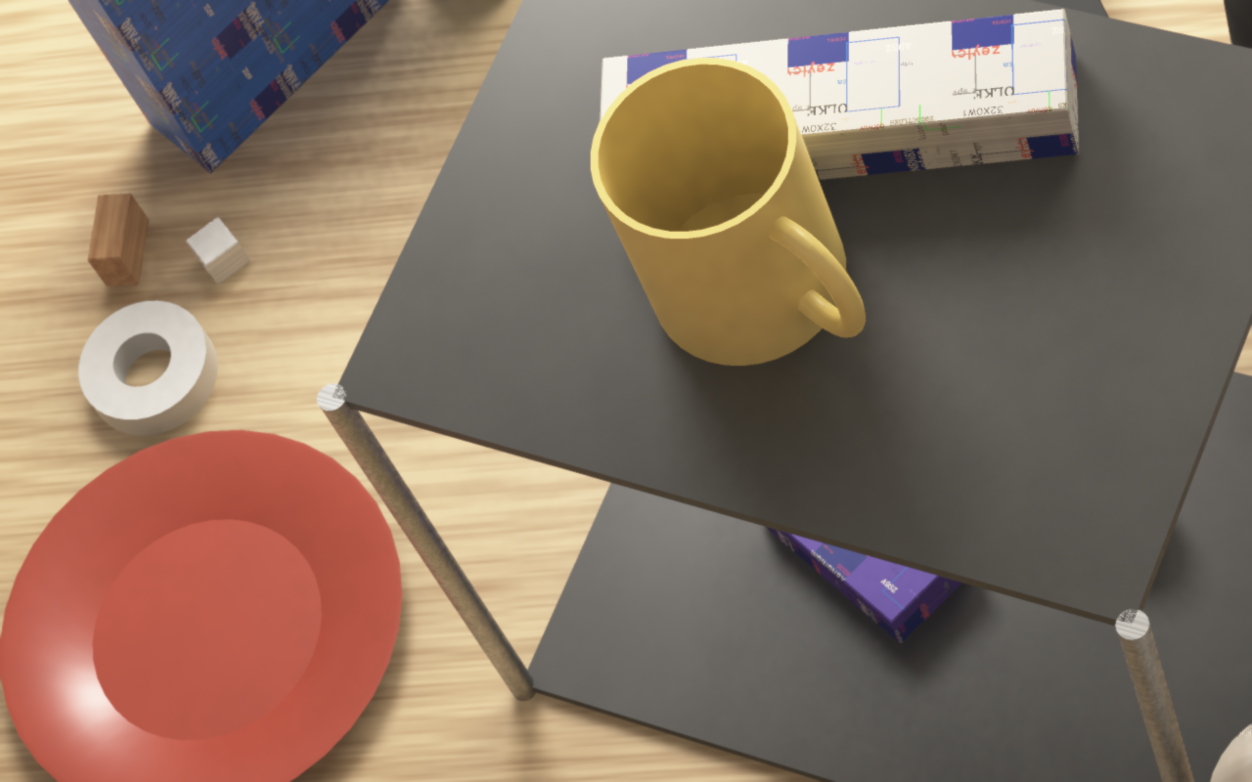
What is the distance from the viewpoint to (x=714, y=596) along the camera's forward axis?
1804 mm

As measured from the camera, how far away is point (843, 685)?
1.766m

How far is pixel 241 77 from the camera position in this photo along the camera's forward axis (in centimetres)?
197.2

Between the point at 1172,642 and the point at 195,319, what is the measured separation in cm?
54.3

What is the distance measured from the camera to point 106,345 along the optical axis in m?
1.943

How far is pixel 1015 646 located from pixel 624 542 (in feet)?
0.672

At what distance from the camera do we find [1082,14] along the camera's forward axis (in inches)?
60.89

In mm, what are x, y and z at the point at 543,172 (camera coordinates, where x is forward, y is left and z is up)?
(1574, 35, 93)

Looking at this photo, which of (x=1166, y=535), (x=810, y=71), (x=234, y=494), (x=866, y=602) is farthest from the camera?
(x=234, y=494)

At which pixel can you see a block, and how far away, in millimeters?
(118, 239), 1959 millimeters

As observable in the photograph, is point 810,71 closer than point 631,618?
Yes

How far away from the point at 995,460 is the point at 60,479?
64.7 centimetres

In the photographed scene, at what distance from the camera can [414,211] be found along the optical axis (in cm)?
195.9

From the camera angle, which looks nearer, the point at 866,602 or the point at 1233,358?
the point at 1233,358

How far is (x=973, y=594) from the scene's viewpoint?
177.1 cm

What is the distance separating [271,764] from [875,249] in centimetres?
46.9

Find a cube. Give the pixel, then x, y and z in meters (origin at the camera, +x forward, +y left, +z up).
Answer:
[218,250], at (1.951, 0.214, 0.074)

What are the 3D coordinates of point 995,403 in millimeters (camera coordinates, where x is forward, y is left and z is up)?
(1472, -146, -5)

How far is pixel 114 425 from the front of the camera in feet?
6.343
